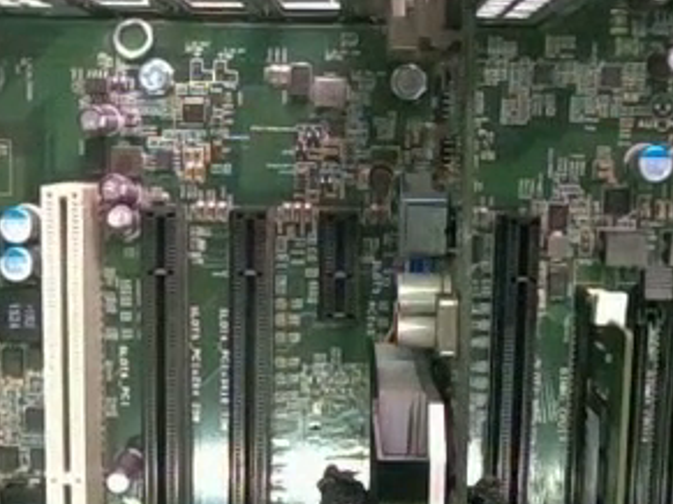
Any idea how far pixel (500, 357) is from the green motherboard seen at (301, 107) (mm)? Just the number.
75

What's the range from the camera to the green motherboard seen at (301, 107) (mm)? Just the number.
211

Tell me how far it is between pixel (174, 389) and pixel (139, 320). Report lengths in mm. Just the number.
18

